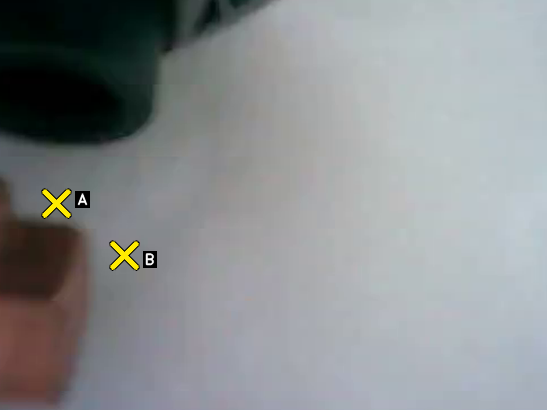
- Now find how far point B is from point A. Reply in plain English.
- I get 24 mm.
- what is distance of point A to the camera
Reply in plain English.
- Looks like 150 mm.
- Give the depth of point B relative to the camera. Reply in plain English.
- 155 mm.
